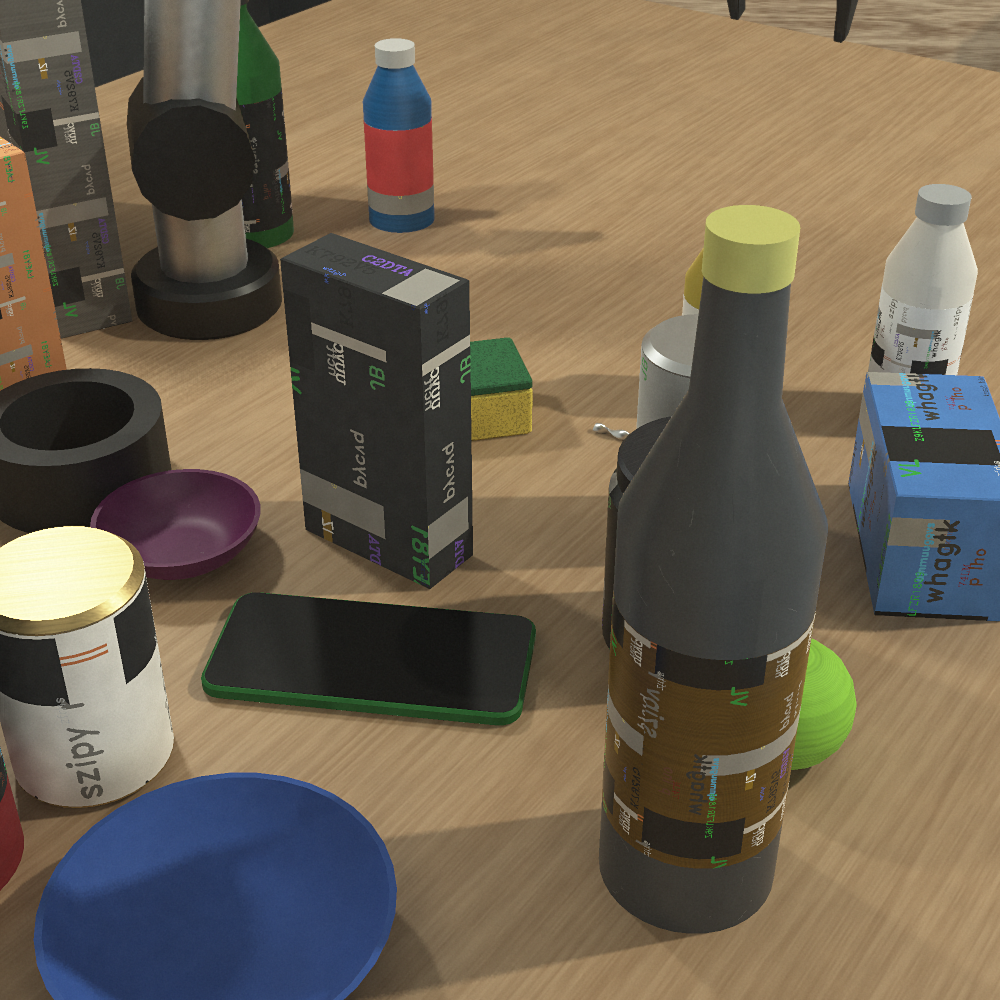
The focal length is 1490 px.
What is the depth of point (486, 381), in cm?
90.9
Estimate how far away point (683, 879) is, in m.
0.599
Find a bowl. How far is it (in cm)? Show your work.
Pixel: (219, 896)
Edge pixels: (46, 886), (396, 886)
Apparent span = 396 − 46 = 350 px
True span ≈ 14.1 cm
Depth = focal length × true span ÷ apparent span = 1490 × 14.1 ÷ 350 = 60.0 cm
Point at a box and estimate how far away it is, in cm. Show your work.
Pixel: (382, 404)
Edge pixels: (374, 248), (378, 564)
Apparent span = √((378 − 374)² + (564 − 248)²) = 316 px
True span ≈ 17.6 cm
Depth = focal length × true span ÷ apparent span = 1490 × 17.6 ÷ 316 = 83.0 cm
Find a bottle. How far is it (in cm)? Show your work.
Pixel: (713, 607)
Edge pixels: (615, 553), (819, 584)
Apparent span = √((819 − 615)² + (584 − 553)²) = 206 px
True span ≈ 7.4 cm
Depth = focal length × true span ÷ apparent span = 1490 × 7.4 ÷ 206 = 53.5 cm
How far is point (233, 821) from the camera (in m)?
0.648
